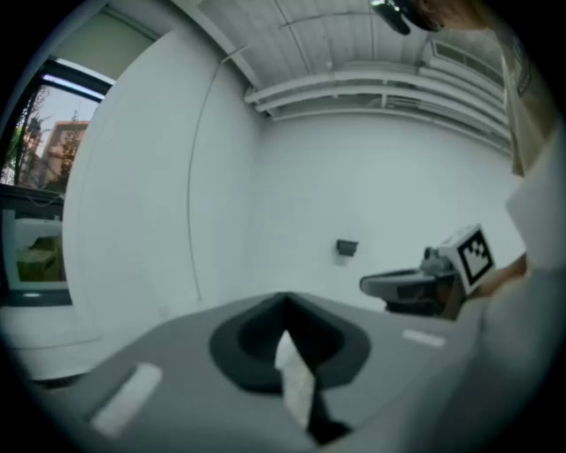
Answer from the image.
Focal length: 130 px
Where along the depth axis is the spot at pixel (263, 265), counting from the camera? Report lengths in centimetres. 136.7 cm
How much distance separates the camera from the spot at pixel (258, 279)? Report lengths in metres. 1.379 m
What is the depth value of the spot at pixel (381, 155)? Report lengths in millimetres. 1006 mm
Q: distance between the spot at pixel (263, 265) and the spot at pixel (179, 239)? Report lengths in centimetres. 84.1 cm
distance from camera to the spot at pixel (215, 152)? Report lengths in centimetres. 94.1 cm
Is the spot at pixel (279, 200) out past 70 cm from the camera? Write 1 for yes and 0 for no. 1
